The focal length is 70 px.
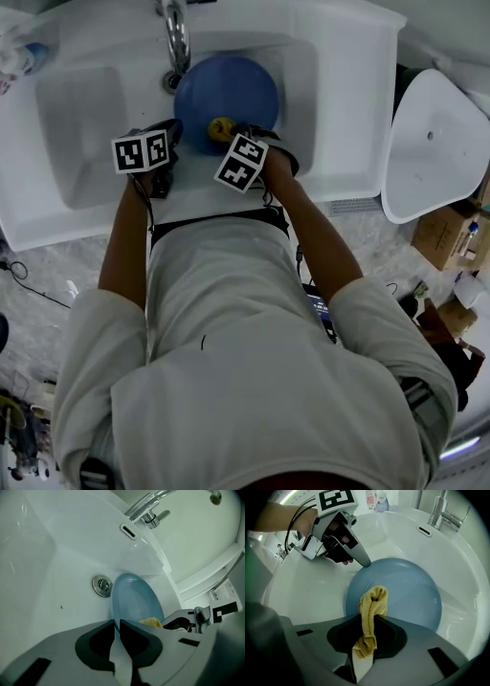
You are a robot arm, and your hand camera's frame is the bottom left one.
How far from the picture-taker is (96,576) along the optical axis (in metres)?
0.161

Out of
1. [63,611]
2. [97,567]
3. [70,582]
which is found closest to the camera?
[63,611]

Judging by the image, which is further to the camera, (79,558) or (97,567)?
(97,567)

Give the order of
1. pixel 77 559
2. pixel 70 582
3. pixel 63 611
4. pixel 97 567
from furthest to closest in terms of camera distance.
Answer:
pixel 97 567 > pixel 77 559 > pixel 70 582 > pixel 63 611

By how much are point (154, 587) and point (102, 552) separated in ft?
0.896

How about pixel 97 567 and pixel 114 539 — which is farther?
pixel 97 567

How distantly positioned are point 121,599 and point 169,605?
259mm

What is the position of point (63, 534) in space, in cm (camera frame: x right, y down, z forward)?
(-12.2, -11.6, 8.9)

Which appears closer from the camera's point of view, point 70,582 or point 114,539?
point 70,582

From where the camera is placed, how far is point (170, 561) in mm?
545

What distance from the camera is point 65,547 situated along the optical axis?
109mm

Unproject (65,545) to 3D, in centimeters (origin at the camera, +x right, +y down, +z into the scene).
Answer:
(-12.9, -9.7, 10.7)

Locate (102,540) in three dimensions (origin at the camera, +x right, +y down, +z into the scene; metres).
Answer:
(-0.045, -0.114, 0.135)

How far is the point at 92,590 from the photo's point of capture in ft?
0.458

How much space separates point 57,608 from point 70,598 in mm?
29

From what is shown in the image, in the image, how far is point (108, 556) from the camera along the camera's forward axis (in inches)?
6.78

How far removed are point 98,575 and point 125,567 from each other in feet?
0.322

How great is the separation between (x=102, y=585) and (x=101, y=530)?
0.131 m

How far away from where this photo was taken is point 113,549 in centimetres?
16.3

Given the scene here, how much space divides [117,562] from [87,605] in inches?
5.76

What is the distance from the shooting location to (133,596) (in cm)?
20.5

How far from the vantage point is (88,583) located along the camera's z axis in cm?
13.8

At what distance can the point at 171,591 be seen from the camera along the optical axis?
0.959ft
